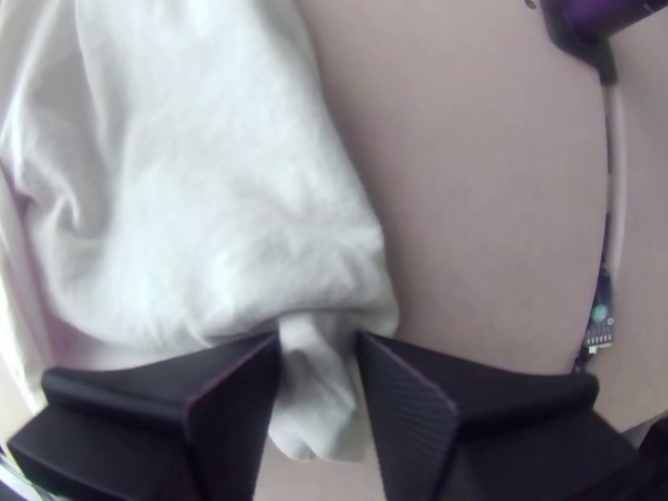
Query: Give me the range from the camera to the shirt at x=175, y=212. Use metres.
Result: 0.10 metres
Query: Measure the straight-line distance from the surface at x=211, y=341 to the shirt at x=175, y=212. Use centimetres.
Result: 5 centimetres
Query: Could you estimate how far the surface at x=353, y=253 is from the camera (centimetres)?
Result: 10 centimetres
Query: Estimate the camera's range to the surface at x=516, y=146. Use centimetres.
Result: 11 centimetres
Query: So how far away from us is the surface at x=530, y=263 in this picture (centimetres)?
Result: 12 centimetres
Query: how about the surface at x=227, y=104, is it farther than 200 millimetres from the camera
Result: nope
